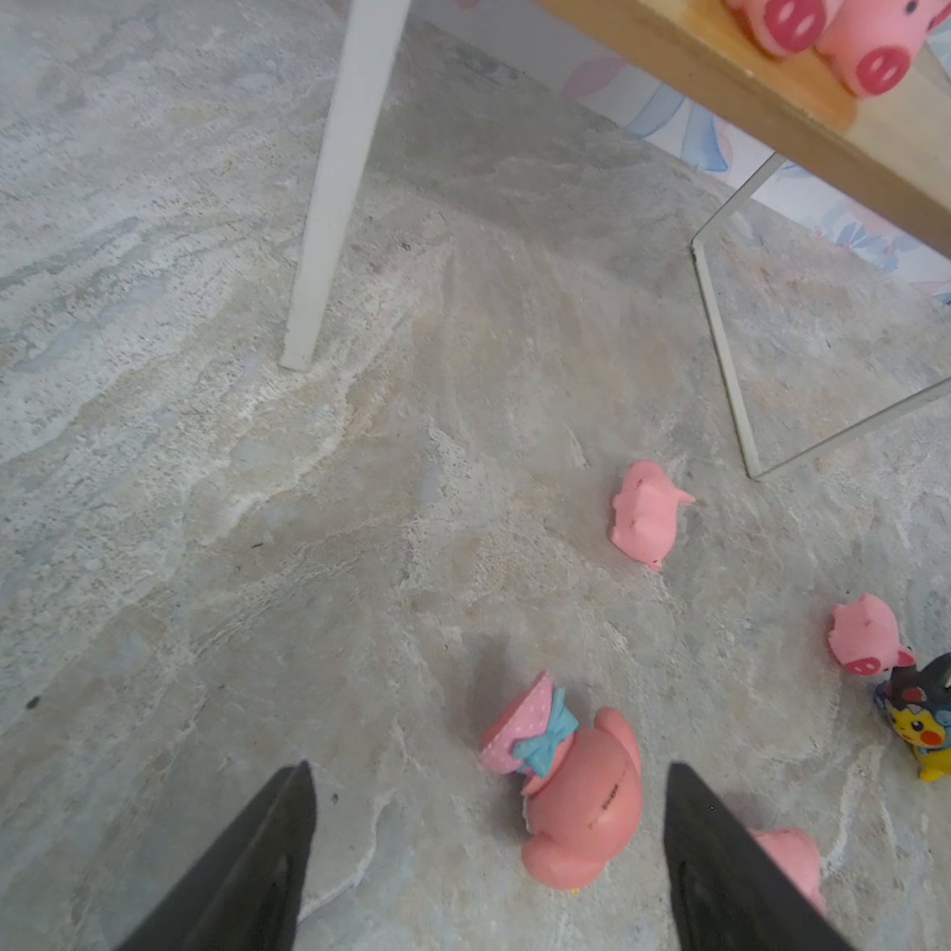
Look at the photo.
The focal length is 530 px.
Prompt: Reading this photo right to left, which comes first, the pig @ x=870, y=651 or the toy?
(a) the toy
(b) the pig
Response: b

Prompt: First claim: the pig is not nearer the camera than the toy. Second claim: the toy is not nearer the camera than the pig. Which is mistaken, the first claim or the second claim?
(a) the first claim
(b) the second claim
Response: b

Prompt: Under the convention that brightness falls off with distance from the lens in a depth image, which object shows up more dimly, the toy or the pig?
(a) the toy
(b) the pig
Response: b

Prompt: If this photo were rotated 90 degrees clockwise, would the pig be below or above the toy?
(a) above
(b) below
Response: b

